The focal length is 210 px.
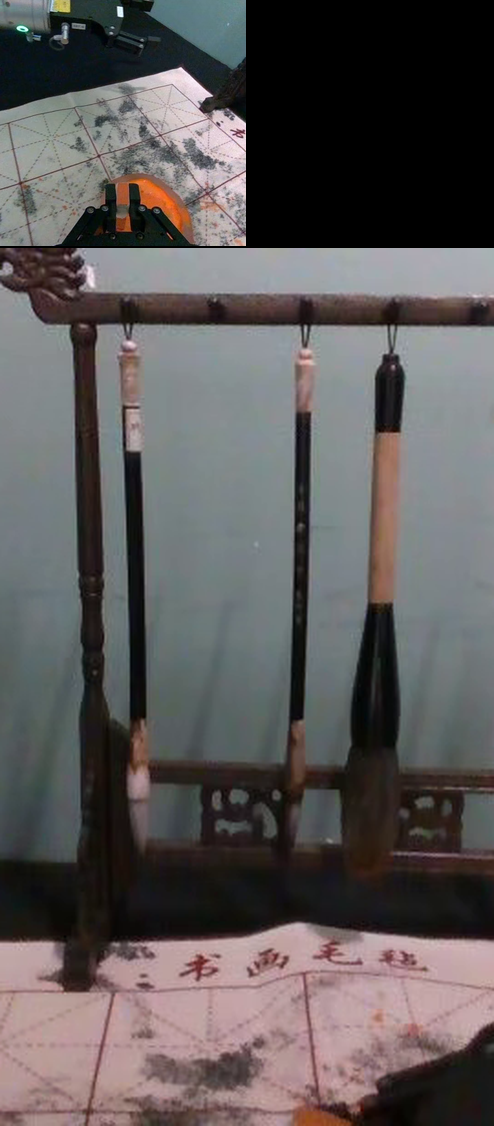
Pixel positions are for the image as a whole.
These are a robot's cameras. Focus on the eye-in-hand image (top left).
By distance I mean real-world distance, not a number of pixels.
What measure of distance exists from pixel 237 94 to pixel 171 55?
0.631 feet

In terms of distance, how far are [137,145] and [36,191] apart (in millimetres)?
141

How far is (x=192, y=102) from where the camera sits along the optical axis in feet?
1.231

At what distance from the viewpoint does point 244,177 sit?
0.269m

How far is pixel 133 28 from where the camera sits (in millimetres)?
571

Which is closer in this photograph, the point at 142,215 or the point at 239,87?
the point at 142,215

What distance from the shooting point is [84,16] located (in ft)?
0.871

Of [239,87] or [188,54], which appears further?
[188,54]

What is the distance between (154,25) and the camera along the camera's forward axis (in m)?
0.598

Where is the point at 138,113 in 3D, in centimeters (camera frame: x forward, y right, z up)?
(34.1, 2.4, 1.5)

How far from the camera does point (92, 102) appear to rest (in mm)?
346

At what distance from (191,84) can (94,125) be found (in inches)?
8.45

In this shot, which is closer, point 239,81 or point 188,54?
point 239,81

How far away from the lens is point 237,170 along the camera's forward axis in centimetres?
27.9

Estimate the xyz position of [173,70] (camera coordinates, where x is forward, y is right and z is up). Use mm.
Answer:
(438, 103, 108)

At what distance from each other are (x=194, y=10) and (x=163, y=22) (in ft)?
0.386

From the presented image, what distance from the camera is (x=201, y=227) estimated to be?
22.5 centimetres
